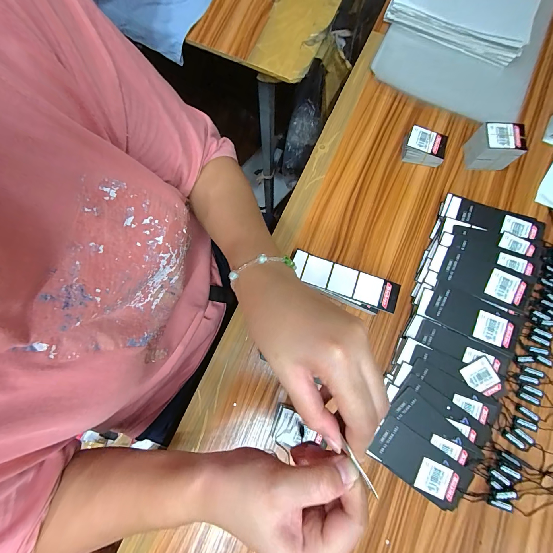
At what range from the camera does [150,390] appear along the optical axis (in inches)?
15.20

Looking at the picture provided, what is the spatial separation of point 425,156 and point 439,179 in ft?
0.145

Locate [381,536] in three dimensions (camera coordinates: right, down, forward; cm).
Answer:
(11.6, 29.0, 31.7)

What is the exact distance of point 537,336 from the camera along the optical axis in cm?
35.9

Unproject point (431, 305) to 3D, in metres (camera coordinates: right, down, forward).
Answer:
(0.193, 0.037, 0.350)

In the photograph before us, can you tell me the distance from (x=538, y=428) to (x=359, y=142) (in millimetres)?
428

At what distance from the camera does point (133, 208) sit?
0.222 m

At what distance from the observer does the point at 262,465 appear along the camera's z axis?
17.9 cm

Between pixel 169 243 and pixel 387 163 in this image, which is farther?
pixel 387 163

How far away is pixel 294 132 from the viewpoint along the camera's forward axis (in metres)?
0.621

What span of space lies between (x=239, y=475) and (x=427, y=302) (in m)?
0.289

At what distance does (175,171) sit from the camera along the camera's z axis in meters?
0.269

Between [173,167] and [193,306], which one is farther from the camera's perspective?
[193,306]

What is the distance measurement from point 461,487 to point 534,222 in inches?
13.15

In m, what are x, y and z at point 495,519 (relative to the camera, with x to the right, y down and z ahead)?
(0.245, 0.272, 0.320)

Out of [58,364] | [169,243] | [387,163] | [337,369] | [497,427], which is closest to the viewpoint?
[337,369]

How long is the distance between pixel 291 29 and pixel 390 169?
11.04 inches

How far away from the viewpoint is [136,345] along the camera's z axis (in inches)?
9.99

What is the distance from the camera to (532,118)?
438 mm

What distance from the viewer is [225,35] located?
0.425 m

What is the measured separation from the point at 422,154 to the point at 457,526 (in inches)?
17.84

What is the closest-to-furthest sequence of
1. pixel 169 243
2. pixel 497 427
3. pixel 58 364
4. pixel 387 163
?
pixel 58 364 < pixel 169 243 < pixel 497 427 < pixel 387 163
